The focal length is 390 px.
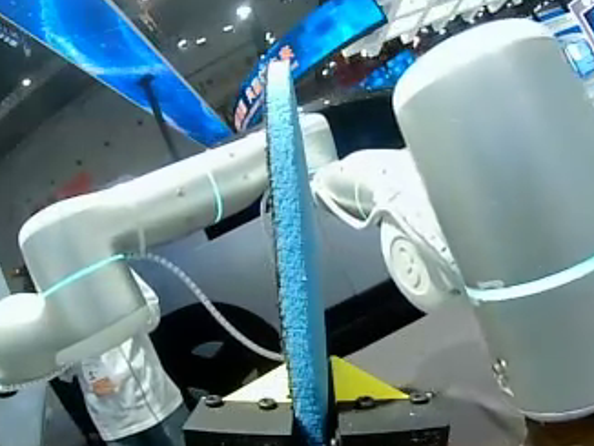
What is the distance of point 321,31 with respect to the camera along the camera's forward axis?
237.26 inches

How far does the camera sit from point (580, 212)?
12.5 centimetres

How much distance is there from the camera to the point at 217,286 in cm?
270.0

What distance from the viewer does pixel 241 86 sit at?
6612 mm

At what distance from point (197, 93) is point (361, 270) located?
5109 millimetres

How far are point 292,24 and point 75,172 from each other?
15.342 feet

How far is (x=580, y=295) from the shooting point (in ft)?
0.41

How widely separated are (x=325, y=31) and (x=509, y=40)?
6702mm

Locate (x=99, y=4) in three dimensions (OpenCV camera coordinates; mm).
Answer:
(-2881, -3117, 4375)

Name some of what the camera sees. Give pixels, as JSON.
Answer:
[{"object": "insole", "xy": [292, 257]}]

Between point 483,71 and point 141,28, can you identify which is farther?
point 141,28

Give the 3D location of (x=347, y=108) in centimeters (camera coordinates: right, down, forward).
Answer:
(36.6, -85.4, 276.7)

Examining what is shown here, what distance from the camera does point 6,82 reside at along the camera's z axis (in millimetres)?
4553

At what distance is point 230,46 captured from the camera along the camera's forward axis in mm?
6418

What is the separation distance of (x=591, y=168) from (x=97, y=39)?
629.7 cm

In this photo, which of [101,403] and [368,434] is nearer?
[368,434]

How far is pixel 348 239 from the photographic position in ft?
8.87

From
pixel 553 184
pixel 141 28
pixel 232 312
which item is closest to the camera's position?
pixel 553 184
